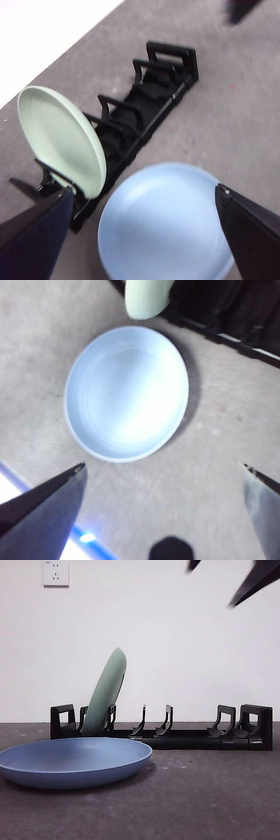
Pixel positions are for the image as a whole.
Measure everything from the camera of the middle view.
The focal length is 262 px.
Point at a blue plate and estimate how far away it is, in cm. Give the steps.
Position in the image: (127, 393)
Opposite edges: (126, 326), (126, 462)
Span in pixels = 462 - 326 = 136 px
Real span ≈ 20.3 cm
Depth = focal length * real span / span in pixels = 262 * 20.3 / 136 = 39.1 cm
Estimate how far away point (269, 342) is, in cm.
34.3
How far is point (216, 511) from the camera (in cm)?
34.3
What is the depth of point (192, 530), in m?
0.349
